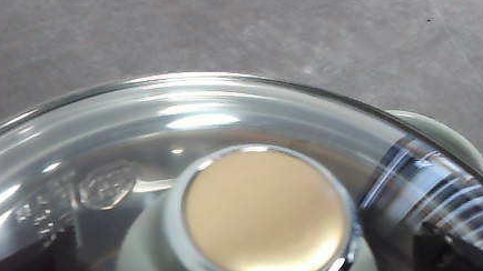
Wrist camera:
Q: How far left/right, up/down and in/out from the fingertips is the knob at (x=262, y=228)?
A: right by 0.004 metres / up by 0.009 metres / back by 0.009 metres
